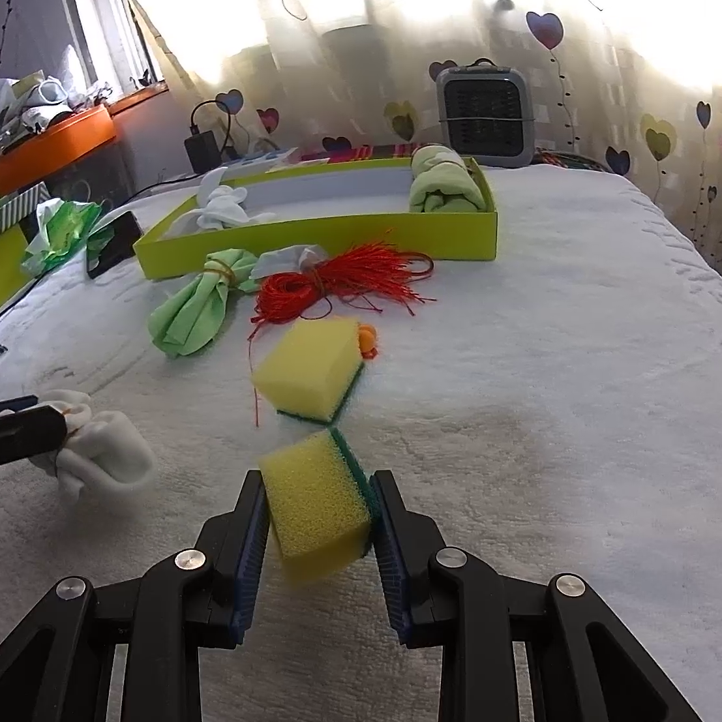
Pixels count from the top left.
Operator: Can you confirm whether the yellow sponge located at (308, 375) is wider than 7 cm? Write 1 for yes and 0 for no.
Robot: 0
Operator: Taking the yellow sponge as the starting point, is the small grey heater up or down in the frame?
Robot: up
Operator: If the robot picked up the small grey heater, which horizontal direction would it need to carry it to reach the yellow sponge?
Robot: left
